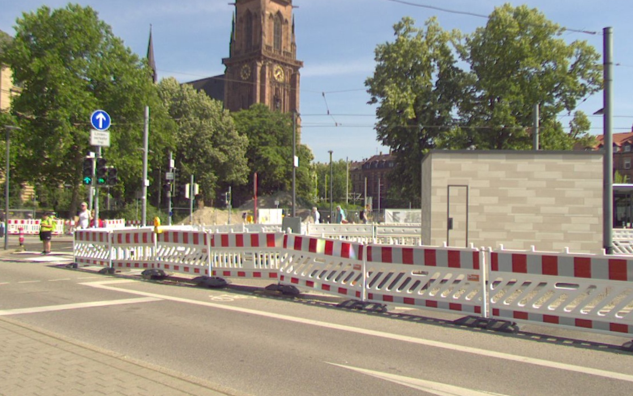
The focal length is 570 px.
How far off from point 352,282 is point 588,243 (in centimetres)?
513

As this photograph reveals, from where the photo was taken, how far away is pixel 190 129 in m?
63.8

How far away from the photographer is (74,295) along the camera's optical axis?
10489mm

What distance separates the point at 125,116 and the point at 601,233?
160ft

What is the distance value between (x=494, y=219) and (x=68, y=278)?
1005 cm

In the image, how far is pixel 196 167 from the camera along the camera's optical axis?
201 feet

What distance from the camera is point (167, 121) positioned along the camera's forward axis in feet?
187

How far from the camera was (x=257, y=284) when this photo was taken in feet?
43.9

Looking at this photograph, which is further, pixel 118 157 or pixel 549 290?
pixel 118 157

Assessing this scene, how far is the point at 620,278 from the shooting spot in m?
6.74

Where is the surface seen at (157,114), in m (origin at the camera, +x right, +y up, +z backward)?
(-17.07, 8.71, -60.73)

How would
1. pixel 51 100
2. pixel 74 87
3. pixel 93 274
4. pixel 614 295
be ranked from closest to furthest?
pixel 614 295 < pixel 93 274 < pixel 74 87 < pixel 51 100

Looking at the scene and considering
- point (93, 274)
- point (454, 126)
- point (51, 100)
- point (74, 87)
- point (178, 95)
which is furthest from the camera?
point (178, 95)

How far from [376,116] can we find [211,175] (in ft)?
71.7

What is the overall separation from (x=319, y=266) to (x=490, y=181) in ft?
21.3

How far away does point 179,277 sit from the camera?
14.8 metres

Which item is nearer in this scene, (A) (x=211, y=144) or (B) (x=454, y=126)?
(B) (x=454, y=126)

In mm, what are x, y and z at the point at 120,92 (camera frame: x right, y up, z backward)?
(-17815, 9370, -51720)

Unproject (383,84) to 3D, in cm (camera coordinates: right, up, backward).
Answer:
(708, 1158, -5918)

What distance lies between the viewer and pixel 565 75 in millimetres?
49512

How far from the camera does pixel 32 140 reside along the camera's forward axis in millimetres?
51383

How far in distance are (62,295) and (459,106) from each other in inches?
2132

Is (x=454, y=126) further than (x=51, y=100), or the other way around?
(x=51, y=100)
